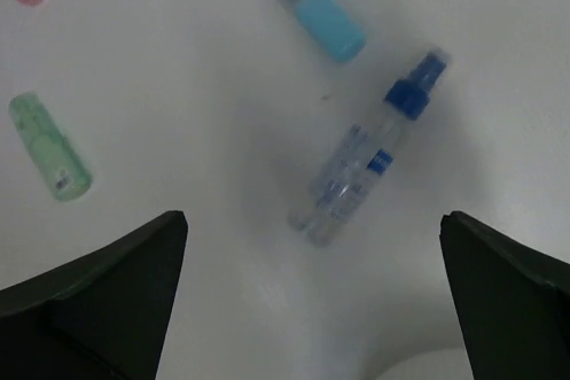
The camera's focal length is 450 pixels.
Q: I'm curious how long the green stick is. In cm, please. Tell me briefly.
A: About 9.0 centimetres.
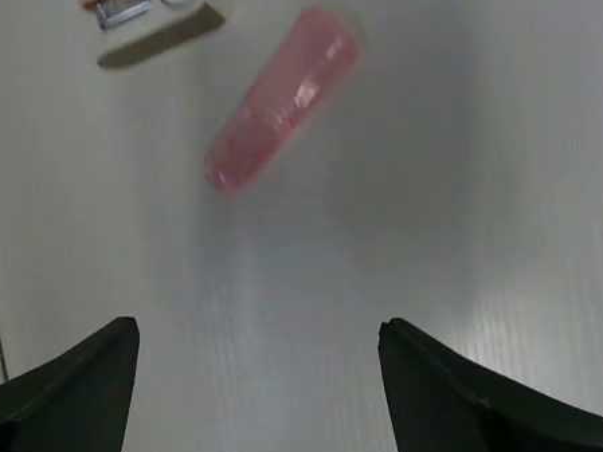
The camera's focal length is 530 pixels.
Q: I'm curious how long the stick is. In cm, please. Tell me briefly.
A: About 8.7 centimetres.
